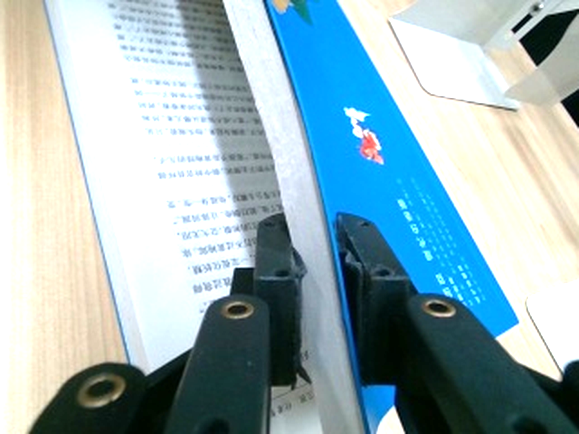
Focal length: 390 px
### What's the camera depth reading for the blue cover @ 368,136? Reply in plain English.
Its depth is about 7.8 inches.

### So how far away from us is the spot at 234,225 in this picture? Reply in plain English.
Looks like 6.6 inches.

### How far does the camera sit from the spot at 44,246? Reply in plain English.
5.4 inches.

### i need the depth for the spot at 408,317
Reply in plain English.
2.7 inches or so.

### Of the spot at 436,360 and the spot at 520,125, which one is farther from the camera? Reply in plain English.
I'd go with the spot at 520,125.

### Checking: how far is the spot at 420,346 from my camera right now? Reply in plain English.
Estimated at 2.5 inches.

